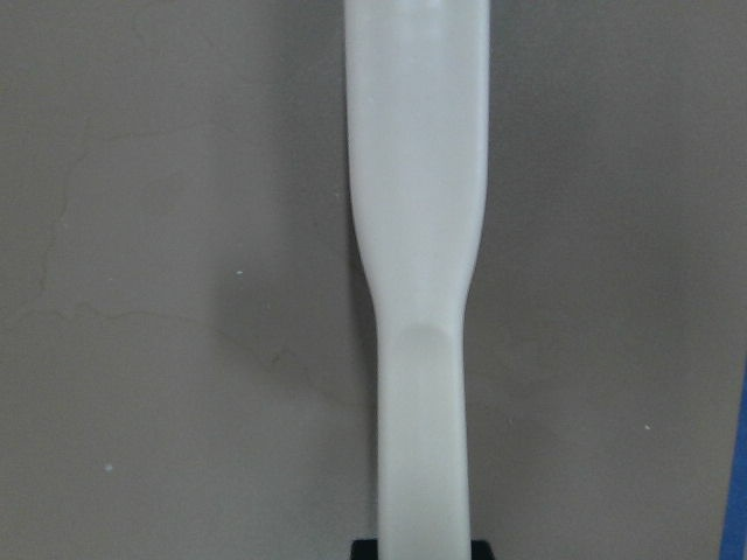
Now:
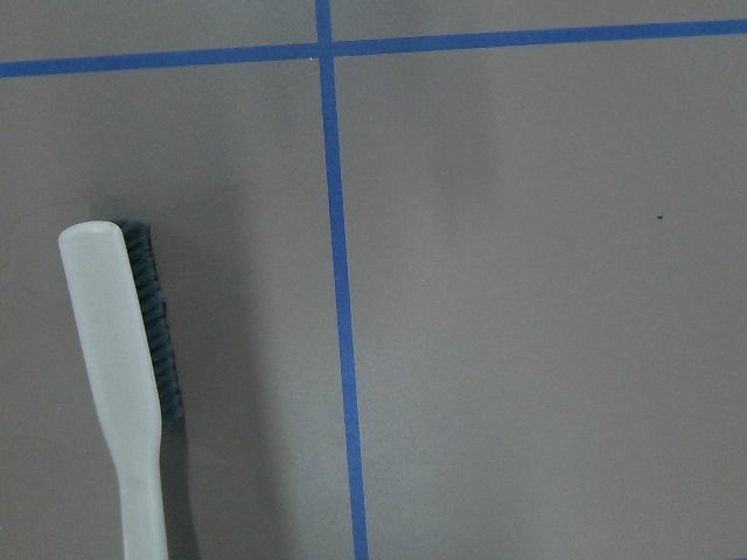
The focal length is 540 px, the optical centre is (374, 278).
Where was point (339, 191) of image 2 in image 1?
out of view
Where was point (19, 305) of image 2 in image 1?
[193, 72]
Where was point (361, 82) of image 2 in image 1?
out of view
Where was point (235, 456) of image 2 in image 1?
[533, 399]
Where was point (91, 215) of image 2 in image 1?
out of view
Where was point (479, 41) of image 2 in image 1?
out of view
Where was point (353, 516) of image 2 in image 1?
[721, 532]
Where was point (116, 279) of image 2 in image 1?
out of view
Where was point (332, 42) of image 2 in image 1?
out of view
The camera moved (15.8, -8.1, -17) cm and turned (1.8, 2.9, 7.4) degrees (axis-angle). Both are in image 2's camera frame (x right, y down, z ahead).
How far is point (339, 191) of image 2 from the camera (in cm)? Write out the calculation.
Match in image 1: out of view, so can't triangulate
Estimated depth ≈ 37.5 cm
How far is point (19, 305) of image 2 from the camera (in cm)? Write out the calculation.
Match in image 1: (193, 72)
Lens distortion: small
With the camera's turn undone = (193, 72) rotated by (-1.8, -2.9, -7.4) degrees = (140, 114)
Shift in y = 114 - 305 = -191 px
Pixels from centre = 114 - 278 = -164 px
Depth = (focal length × move down - pixels from centre × move ahead) / shift = (540 × (-8.1) - (-164) × (-17)) / (-191) = (-4374 - 2788) / (-191) = -7162 / (-191) = 37.5 cm
